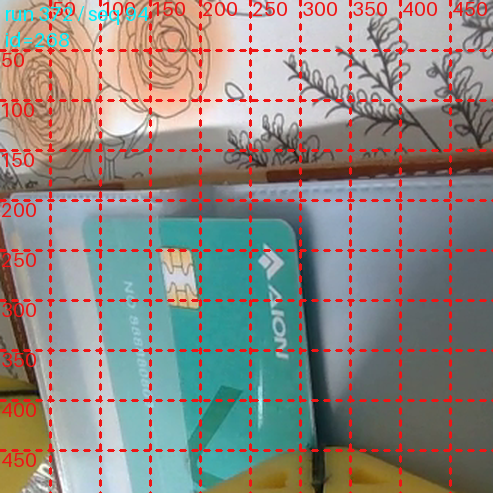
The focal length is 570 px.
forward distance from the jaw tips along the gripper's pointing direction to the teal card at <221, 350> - 14 millimeters.
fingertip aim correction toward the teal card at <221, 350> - Left: 17 millimeters and up: 16 millimeters.
